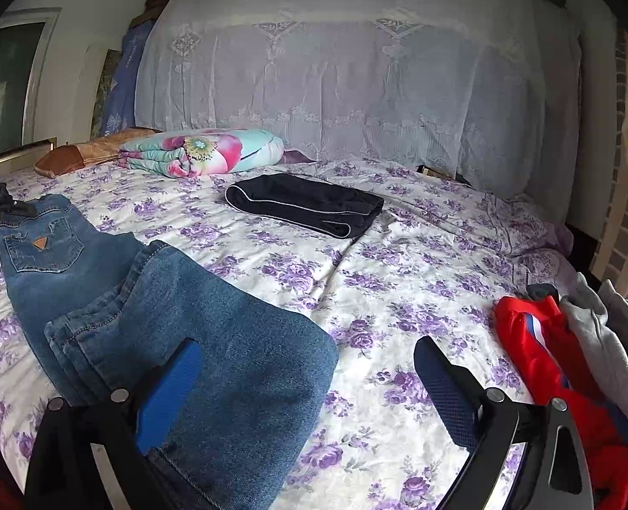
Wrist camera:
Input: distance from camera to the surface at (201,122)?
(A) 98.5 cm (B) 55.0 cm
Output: (A)
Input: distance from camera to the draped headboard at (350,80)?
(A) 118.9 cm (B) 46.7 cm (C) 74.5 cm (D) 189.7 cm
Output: (C)
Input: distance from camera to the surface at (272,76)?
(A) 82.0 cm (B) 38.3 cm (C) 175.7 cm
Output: (A)
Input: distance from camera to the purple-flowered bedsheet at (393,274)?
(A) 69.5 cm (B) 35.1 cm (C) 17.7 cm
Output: (B)
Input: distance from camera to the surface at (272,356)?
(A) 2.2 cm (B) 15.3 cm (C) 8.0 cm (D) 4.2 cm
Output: (B)
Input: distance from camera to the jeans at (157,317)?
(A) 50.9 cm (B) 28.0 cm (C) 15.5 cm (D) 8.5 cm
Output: (C)
